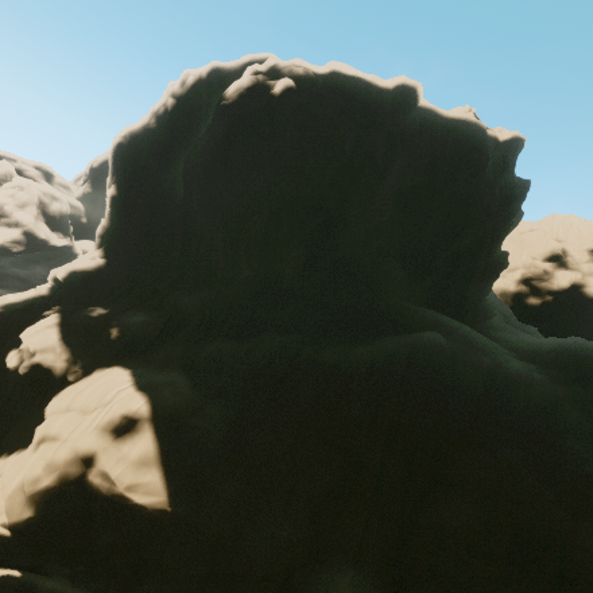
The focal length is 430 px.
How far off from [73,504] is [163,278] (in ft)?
54.0

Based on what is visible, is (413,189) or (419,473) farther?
(413,189)

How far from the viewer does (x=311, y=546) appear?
24.0 m

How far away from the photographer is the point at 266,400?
27.6 metres

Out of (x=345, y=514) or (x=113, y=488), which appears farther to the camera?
(x=345, y=514)

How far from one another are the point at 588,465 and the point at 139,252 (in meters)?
30.3

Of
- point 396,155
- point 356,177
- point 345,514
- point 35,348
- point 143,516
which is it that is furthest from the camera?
point 396,155

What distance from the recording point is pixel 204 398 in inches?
1055

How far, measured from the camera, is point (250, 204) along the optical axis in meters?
30.9

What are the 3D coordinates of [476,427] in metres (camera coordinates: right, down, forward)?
(10.12, 7.25, 26.25)

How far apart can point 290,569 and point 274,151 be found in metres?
24.2

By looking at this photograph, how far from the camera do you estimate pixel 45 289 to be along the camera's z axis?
31.0m

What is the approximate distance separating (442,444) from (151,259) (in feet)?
77.9

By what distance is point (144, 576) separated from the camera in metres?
21.5

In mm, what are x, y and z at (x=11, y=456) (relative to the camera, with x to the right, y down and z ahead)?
(-16011, 8809, 24162)

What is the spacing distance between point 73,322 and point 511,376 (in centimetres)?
2855

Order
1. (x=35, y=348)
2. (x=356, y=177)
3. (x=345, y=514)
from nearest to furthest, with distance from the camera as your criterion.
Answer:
(x=345, y=514) < (x=35, y=348) < (x=356, y=177)

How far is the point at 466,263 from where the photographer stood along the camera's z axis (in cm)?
3650

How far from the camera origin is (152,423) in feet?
78.4

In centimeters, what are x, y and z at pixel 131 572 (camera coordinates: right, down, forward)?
(-801, 1306, 2173)

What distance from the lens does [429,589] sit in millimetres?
22177

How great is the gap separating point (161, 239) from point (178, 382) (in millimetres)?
11906

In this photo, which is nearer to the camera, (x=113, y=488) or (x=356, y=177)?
(x=113, y=488)
